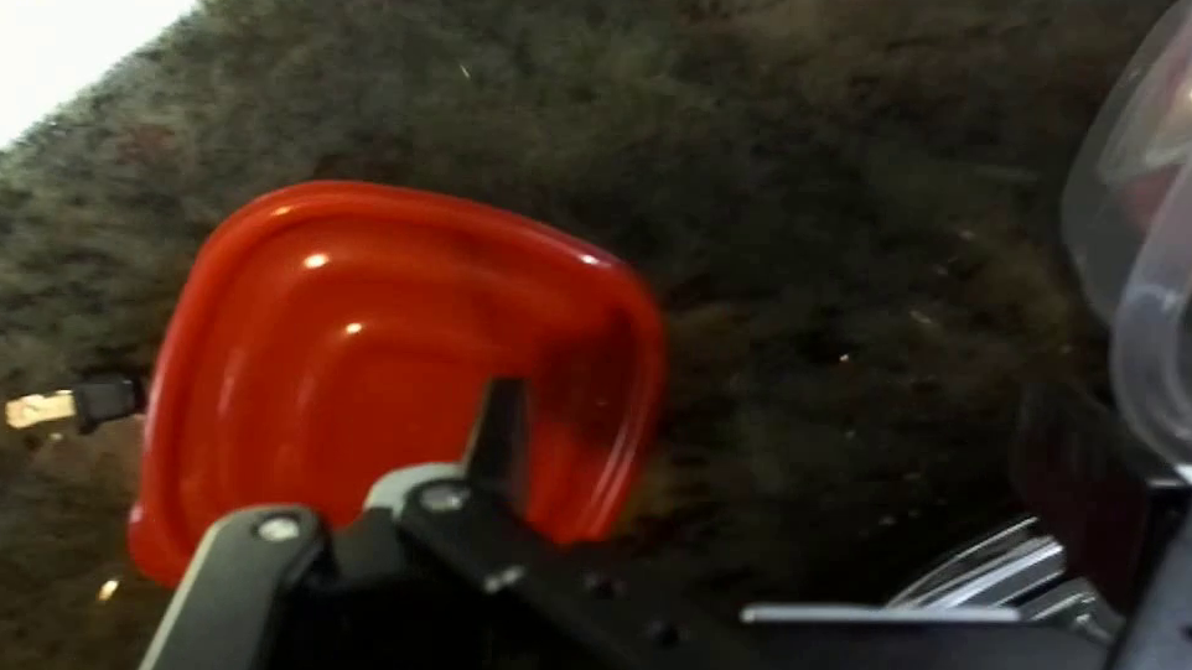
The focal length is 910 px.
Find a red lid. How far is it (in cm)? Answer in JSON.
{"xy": [331, 349], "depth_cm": 28.3}
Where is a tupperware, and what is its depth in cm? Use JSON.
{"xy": [1156, 337], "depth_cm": 23.7}
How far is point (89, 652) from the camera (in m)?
0.33
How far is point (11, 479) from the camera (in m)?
0.30
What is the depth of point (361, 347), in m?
0.28
